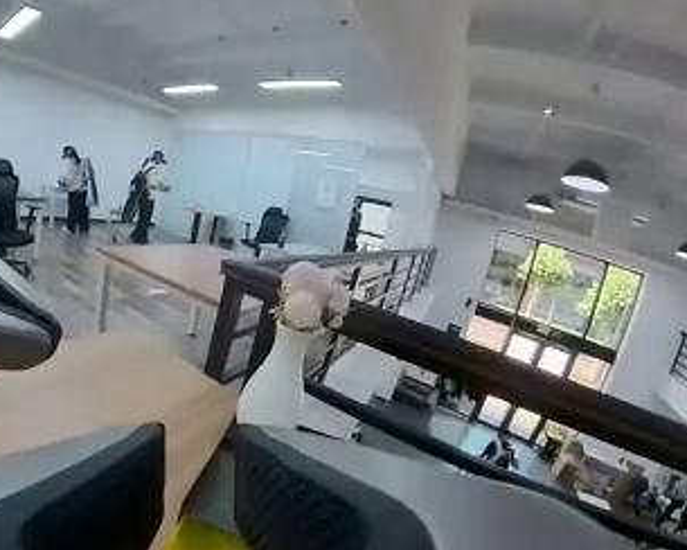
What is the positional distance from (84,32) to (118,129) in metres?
1.84

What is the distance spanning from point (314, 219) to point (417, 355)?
4.93m

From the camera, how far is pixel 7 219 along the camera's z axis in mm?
2048

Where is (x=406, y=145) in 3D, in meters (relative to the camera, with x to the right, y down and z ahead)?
(1.064, -1.986, 5.416)

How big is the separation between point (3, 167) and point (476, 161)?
8079mm

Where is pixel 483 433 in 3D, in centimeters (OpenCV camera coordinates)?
(309.4, 325.6, 727.0)

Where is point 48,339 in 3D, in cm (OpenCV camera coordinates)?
(-13.8, 3.5, 12.1)

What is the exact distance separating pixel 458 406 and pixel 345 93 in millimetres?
6976

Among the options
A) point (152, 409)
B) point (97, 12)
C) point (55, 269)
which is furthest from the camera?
point (97, 12)

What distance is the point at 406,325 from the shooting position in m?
0.79

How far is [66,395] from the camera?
485 millimetres

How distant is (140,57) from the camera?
4680mm

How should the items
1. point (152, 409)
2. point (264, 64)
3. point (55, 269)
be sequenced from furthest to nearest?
point (264, 64)
point (55, 269)
point (152, 409)

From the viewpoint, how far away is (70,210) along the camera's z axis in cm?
380.5

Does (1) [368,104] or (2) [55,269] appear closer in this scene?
(2) [55,269]

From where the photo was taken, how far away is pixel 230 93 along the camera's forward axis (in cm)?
540.6

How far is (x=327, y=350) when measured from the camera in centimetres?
221.4

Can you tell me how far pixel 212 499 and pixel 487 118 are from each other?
6.85 meters

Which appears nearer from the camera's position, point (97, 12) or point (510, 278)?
point (97, 12)

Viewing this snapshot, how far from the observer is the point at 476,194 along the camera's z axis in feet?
24.36

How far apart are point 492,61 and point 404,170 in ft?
6.77

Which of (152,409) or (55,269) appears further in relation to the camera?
(55,269)

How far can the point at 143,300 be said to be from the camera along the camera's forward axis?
2.90m
